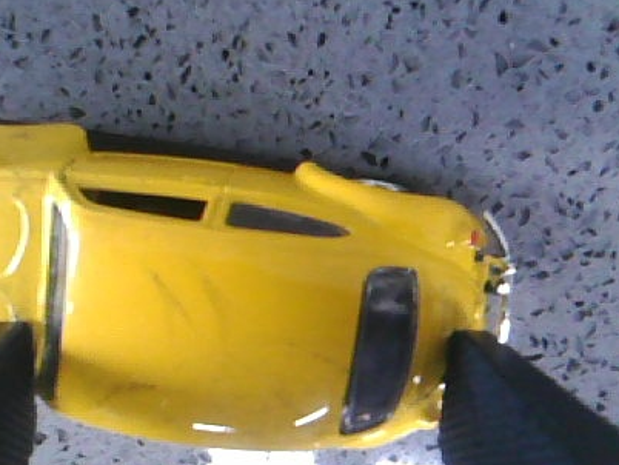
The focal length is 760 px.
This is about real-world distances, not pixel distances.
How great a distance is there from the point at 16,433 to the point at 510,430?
67mm

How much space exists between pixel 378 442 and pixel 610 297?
0.185 feet

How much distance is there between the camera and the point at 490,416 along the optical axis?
102 millimetres

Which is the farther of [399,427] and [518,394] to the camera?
[399,427]

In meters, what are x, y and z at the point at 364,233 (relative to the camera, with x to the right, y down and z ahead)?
(0.008, 0.000, 0.119)

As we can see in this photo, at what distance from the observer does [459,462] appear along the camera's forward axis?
0.113 metres

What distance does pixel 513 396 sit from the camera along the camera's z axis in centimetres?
9.5

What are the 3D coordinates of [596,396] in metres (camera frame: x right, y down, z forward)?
(0.055, 0.032, 0.156)

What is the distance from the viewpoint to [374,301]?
11.5cm

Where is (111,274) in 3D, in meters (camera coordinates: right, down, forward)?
(-0.029, 0.006, 0.109)

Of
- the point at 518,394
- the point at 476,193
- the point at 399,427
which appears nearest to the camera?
the point at 518,394

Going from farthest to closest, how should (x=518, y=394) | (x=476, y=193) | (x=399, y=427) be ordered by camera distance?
(x=476, y=193), (x=399, y=427), (x=518, y=394)

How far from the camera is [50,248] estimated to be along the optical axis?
11.6cm

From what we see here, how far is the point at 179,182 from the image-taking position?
0.120 m

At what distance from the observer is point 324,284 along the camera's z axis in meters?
0.112

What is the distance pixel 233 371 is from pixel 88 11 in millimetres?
73

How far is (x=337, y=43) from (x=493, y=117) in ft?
0.104

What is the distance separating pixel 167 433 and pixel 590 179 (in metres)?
0.089

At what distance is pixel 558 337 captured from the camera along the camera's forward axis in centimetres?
15.3

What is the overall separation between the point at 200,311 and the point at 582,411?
51mm

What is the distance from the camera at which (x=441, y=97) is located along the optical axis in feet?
0.464

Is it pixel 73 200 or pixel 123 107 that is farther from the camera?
pixel 123 107
